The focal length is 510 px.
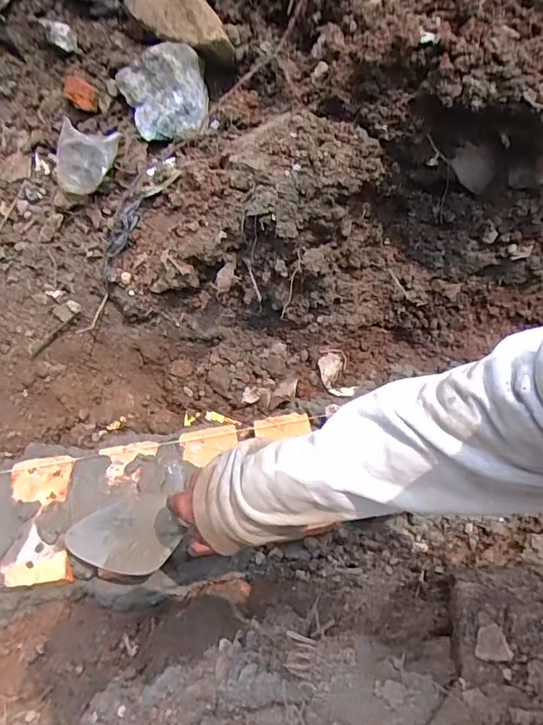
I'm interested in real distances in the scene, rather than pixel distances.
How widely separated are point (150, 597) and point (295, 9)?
29.99 inches

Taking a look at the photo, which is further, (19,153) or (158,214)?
(19,153)

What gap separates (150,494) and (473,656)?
1.282ft

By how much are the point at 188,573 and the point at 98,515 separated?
5.10 inches

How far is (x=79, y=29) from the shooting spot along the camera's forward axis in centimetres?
75.7

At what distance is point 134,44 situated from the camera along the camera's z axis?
2.505 feet

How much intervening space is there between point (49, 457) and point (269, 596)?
33.4 cm

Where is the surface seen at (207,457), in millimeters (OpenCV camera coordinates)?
(-84, 123, 674)

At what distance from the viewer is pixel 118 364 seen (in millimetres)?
784

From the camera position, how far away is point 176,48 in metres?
0.703

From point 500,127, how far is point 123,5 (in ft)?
1.885

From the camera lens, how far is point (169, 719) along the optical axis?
1.475 ft

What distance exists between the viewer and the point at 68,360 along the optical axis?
0.795 metres

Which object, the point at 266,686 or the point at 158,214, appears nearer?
the point at 266,686

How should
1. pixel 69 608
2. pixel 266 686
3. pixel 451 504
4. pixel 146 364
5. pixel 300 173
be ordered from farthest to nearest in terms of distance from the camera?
pixel 146 364, pixel 69 608, pixel 300 173, pixel 266 686, pixel 451 504

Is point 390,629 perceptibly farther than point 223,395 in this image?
No

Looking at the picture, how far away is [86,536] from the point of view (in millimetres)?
609

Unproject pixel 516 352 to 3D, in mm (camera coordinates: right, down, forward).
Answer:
(164, -7, 338)

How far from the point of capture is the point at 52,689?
2.003ft

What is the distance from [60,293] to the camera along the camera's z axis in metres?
0.785

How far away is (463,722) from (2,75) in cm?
97.3

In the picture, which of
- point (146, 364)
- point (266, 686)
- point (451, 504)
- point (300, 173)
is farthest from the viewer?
point (146, 364)

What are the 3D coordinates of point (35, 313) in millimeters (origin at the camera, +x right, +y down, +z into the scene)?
(-365, -77, 794)
